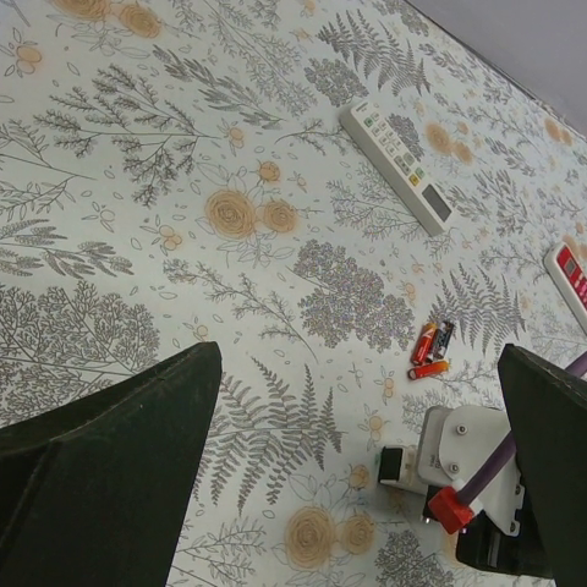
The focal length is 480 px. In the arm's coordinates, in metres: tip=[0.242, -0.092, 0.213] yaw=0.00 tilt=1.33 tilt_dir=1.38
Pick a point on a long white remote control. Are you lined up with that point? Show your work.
Long white remote control: at (362, 119)
Going straight down, the gripper lands at: (163, 421)
Offset right in the image ≈ 0.126 m
Offset up in the image ≈ 0.284 m
Image right, in the arm's axes = (cos(yaw), sin(yaw)) = (cos(0.00), sin(0.00)) = (1.000, 0.000)
Image up, in the arm's axes = (-sin(yaw), cos(yaw)) = (0.000, 1.000)
Move = offset right * image right + offset up * image up = 0.126 * (1.000, 0.000) + 0.284 * (0.000, 1.000) = (0.126, 0.284) m
New position = tip + move = (0.242, -0.092) + (0.126, 0.284) = (0.368, 0.192) m
Length of the move = sqrt(0.126^2 + 0.284^2) = 0.311 m
Lined up (within 0.02 m)? 0.311 >= 0.02, so no
